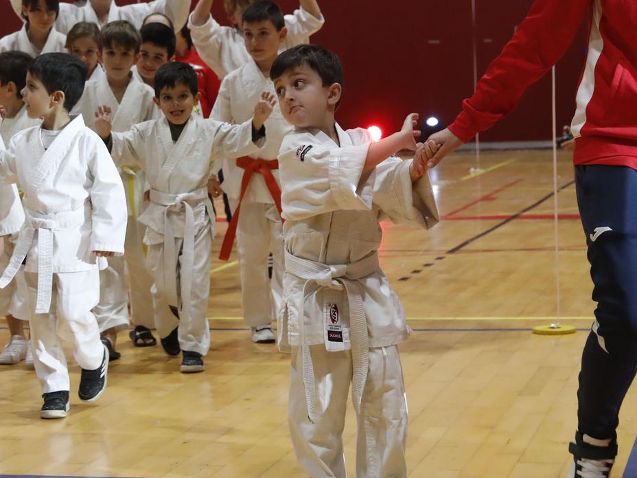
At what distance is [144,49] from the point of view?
5520 mm

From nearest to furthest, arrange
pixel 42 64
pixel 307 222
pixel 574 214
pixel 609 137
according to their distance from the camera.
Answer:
pixel 609 137
pixel 307 222
pixel 42 64
pixel 574 214

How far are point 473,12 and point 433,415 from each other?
1224 cm

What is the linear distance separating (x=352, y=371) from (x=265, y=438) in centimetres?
87

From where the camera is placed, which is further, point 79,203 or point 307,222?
point 79,203

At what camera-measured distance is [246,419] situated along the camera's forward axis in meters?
4.23

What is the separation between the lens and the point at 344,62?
53.5 ft

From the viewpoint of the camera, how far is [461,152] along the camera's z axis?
16.3 meters

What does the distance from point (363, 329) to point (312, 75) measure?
641mm

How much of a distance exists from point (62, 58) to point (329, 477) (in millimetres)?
1977

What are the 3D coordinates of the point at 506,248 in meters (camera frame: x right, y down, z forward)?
(1.16, 0.06, 7.97)

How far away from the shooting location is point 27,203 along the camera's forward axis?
4392 millimetres

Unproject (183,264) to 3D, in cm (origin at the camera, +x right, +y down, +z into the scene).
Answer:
(-53, 10, 505)

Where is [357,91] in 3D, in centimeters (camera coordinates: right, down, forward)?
(51, -193, 1674)

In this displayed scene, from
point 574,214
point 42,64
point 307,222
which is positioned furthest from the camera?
point 574,214

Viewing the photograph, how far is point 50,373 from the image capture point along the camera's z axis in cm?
436

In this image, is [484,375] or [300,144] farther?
[484,375]

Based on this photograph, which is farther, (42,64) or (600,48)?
(42,64)

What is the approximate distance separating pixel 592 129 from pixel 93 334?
2.25 m

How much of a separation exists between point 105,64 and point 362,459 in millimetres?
2793

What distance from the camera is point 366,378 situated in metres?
3.16

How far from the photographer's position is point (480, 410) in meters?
4.20

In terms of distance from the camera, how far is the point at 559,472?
3.51 meters
